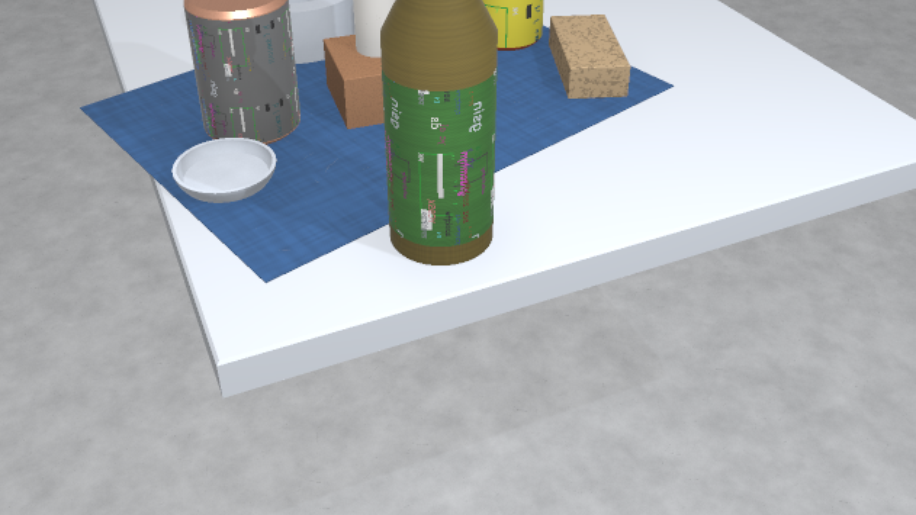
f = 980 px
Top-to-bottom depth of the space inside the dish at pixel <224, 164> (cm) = 0.9
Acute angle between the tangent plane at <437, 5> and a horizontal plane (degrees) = 63
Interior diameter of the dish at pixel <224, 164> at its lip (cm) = 6.7
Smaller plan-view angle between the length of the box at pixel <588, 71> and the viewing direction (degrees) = 5
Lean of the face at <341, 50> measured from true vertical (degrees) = 90
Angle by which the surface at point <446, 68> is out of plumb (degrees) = 0
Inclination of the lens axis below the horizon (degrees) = 38
